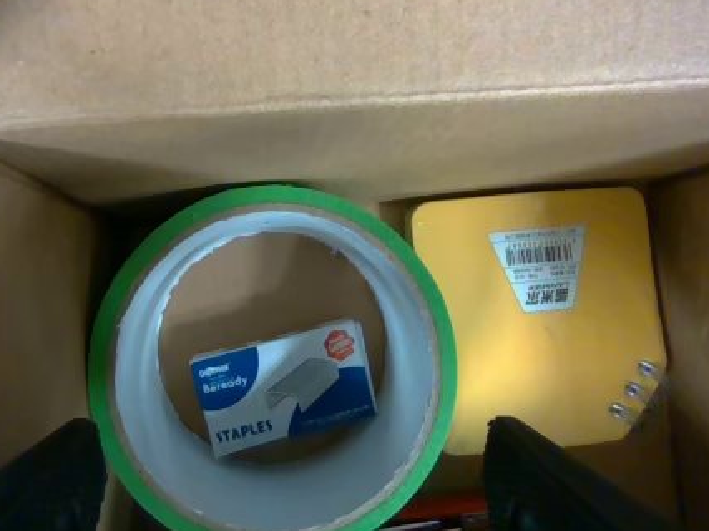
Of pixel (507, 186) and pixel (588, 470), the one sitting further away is pixel (507, 186).
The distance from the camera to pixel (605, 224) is 18 centimeters.
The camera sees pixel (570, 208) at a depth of 18 centimeters.
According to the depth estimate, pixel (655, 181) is 19 centimeters from the camera.
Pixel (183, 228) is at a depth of 13 centimeters.
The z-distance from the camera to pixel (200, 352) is 17 centimeters.
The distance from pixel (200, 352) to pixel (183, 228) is 6 centimeters.
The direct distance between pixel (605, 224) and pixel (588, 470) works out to 12 centimeters.
